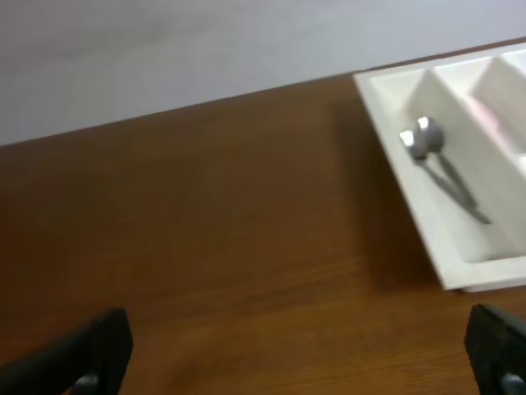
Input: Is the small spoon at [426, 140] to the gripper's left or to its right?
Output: Right.
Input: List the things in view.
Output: Two metal spoons, a white divided tray, something pink in the tray, a brown wooden surface, a pale wall-like area and two black gripper fingers.
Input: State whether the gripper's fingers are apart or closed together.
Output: The gripper's fingers are apart.
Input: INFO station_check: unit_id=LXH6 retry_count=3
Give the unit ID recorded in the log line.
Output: LXH6
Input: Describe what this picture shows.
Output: A white divided tray with two metal spoons in one compartment sits on a dark brown wooden surface, with black gripper fingers at the bottom corners of the view.
